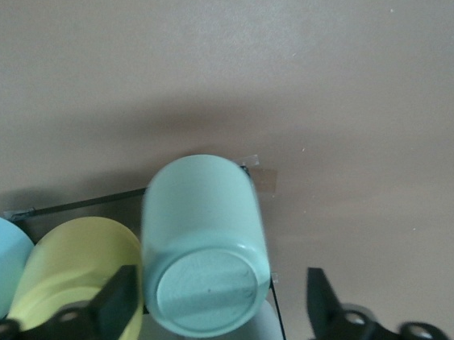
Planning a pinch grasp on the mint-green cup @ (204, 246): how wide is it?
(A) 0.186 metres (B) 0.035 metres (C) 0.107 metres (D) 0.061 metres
D
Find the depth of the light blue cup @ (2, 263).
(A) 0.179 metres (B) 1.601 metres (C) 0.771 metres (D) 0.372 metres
A
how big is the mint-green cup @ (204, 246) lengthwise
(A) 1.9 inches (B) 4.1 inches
B
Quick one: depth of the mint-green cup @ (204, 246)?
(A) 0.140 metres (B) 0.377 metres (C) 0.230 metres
A
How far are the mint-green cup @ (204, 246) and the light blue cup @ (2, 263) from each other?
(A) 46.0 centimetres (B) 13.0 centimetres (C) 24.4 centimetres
B
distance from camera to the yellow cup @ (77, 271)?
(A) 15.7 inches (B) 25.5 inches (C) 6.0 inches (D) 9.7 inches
C
